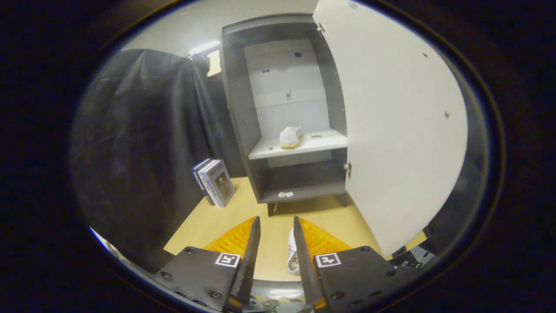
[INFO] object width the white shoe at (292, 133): 2.7 inches.
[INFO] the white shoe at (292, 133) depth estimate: 17.2 inches.
